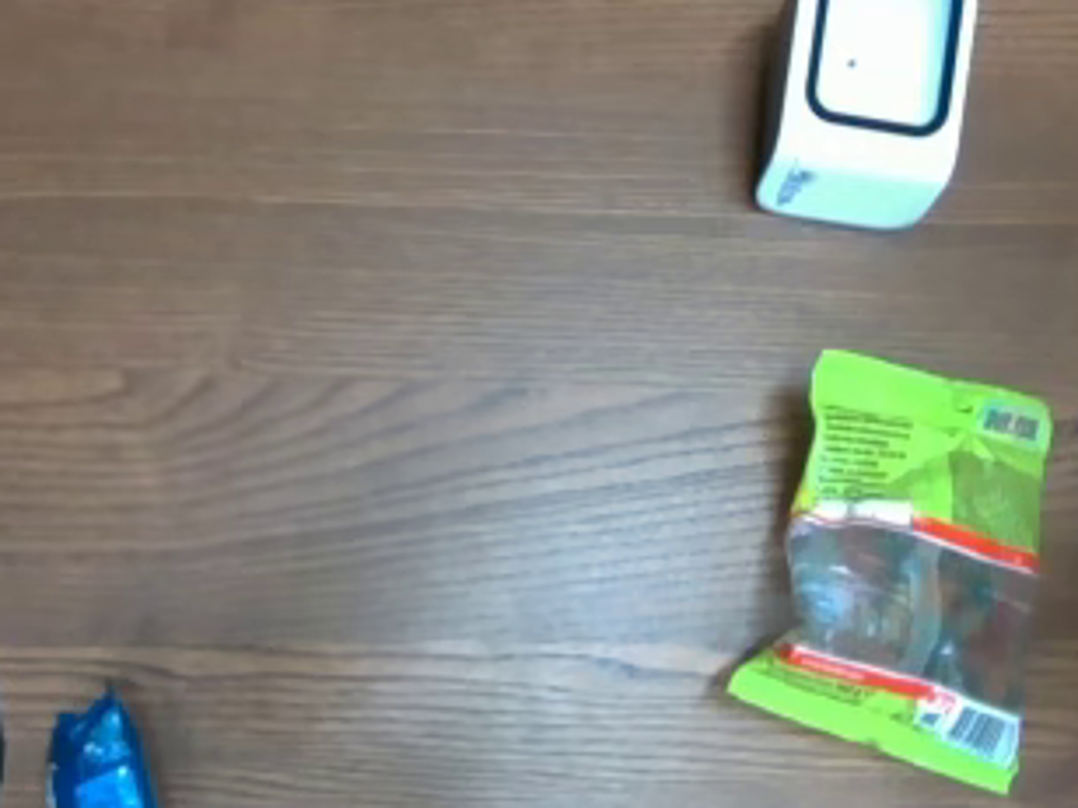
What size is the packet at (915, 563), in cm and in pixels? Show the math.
True span ≈ 17.7 cm
Opposite edges: (867, 743), (965, 382)
Span in the image = √((965 − 867)² + (743 − 382)²) = 374 px
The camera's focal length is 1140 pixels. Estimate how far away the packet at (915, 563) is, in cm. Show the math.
Depth = focal length × true span / span in the image = 1140 × 17.7 / 374 = 54.0 cm
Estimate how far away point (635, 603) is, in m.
0.525
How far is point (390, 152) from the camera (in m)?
0.579
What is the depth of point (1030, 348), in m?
0.594
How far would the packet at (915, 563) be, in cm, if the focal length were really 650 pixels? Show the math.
Depth = focal length × true span / span in the image = 650 × 17.7 / 374 = 30.8 cm
